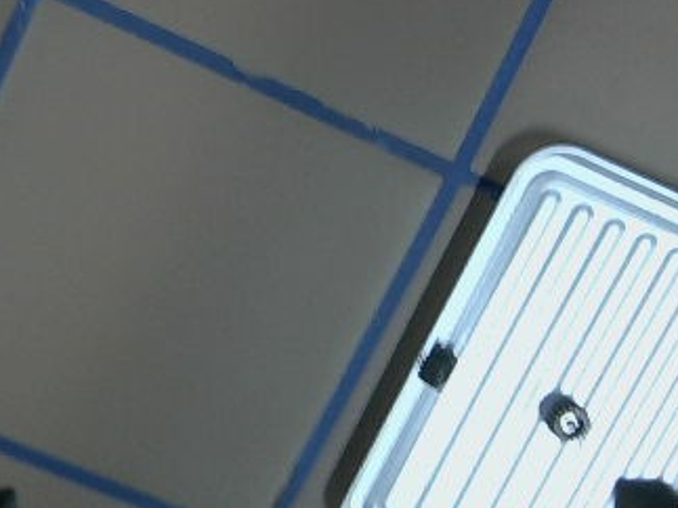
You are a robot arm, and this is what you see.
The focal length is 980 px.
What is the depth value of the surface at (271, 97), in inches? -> 19.6in.
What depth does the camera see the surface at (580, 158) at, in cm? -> 52.9cm.
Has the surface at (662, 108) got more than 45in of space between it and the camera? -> No.
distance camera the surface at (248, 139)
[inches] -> 19.8in.
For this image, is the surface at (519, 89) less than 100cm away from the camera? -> Yes.
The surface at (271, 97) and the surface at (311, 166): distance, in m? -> 0.042m.
